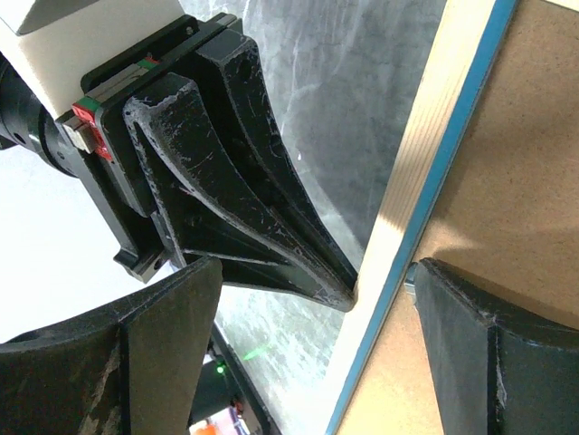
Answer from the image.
Operator: Which object has the greater depth, point (501, 372) or point (463, 330)?
Robot: point (463, 330)
Operator: Tell me the distance between the camera and the backing board seen at (576, 163). I need it in millimetres. A rough figure will do.
Robot: 90
Operator: How far into the scene is point (347, 188), counting from the camera? I need it in millimetres. A rough figure will do.
Robot: 198
